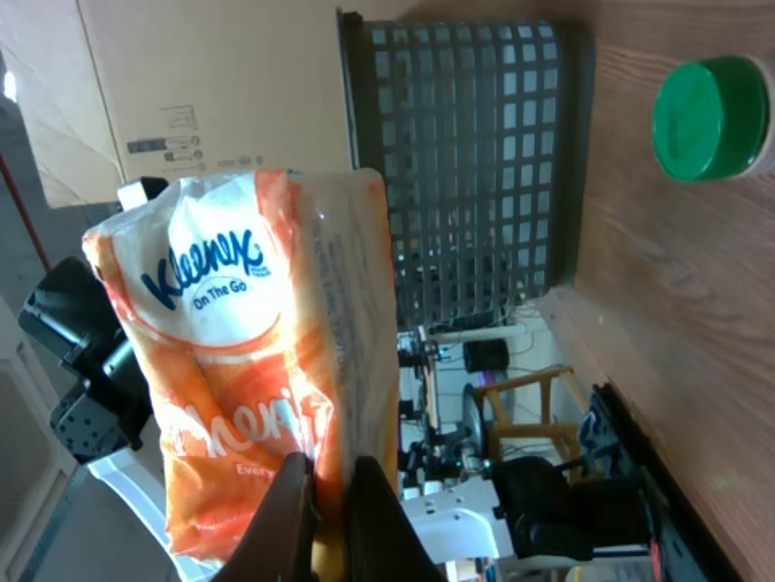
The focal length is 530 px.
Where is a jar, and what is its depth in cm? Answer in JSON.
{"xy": [754, 113], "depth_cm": 25.8}
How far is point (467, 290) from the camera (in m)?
0.686
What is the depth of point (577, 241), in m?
0.623
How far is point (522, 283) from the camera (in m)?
0.692
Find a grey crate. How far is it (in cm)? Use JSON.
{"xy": [452, 83], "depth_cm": 55.9}
